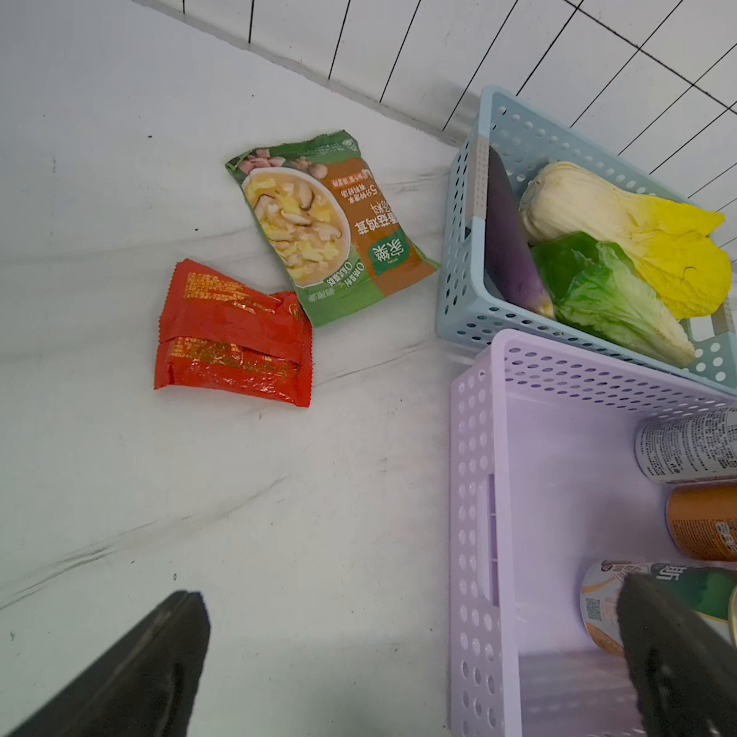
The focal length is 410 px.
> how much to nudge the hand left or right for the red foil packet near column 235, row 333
Close to 3.7 inches left.
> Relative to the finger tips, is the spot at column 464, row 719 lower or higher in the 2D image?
The spot at column 464, row 719 is lower in the 2D image.
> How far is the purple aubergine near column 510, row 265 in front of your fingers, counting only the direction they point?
It's 11.1 inches.
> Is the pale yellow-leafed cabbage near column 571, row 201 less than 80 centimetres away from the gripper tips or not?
Yes.
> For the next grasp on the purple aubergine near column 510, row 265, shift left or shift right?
Right, as far as I can tell.
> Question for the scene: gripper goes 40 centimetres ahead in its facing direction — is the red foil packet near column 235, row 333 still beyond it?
No.
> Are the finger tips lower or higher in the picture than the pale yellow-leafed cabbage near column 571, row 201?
The finger tips are lower in the picture.
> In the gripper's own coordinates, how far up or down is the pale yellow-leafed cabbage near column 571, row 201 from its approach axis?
It's 1.8 inches up in the gripper's frame.
